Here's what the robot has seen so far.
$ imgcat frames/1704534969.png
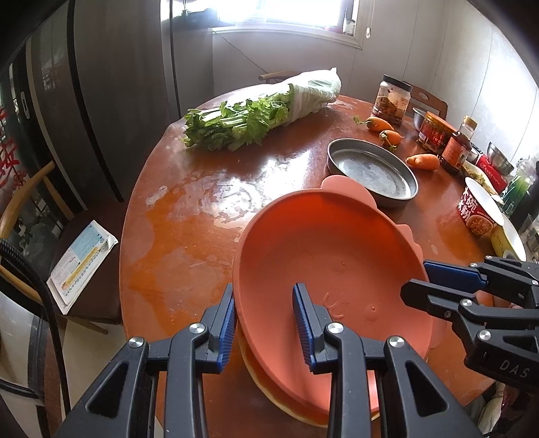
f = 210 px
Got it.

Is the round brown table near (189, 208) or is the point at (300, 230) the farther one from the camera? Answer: The round brown table near (189, 208).
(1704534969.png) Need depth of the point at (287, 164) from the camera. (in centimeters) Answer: 25.4 cm.
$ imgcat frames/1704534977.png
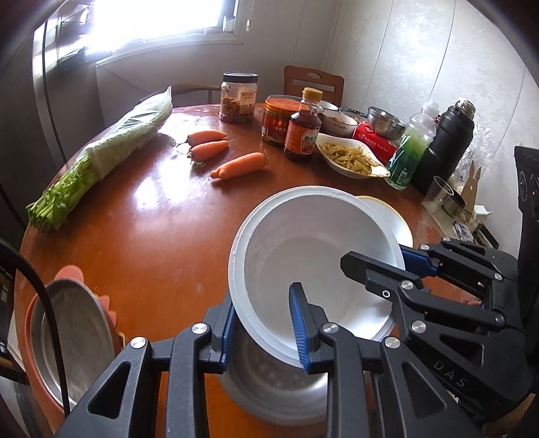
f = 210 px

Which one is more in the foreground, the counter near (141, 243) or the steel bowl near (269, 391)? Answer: The steel bowl.
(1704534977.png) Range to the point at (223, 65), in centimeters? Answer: 94.1 cm.
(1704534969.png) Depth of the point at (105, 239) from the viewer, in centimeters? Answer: 51.9 cm.
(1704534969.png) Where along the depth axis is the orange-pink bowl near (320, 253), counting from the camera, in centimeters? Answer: 14.8 cm.
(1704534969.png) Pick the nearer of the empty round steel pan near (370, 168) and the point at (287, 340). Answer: The point at (287, 340).
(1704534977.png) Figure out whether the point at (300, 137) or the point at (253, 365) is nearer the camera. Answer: The point at (253, 365).
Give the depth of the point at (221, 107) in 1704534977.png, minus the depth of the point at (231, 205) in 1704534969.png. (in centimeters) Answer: 27.8 cm.
